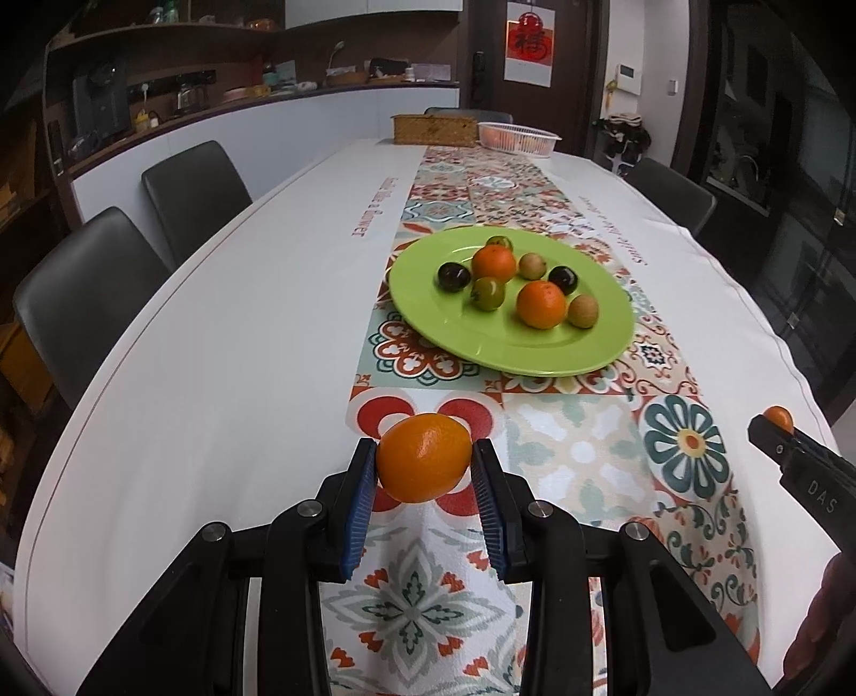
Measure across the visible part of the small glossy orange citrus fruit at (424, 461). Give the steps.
Actual span ≈ 2.9 cm
Endpoints: (411, 416), (436, 497)
Span in pixels = √((436 − 411)² + (497 − 416)²) = 85 px
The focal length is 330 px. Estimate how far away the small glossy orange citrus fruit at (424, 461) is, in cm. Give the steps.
Depth = focal length × actual span ÷ span in pixels = 330 × 2.9 ÷ 85 = 11.3 cm
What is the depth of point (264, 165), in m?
1.152
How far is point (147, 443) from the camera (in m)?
0.175
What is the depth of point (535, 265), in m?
0.284
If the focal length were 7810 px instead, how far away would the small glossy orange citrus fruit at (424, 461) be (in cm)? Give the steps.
Depth = focal length × actual span ÷ span in pixels = 7810 × 2.9 ÷ 85 = 266.5 cm
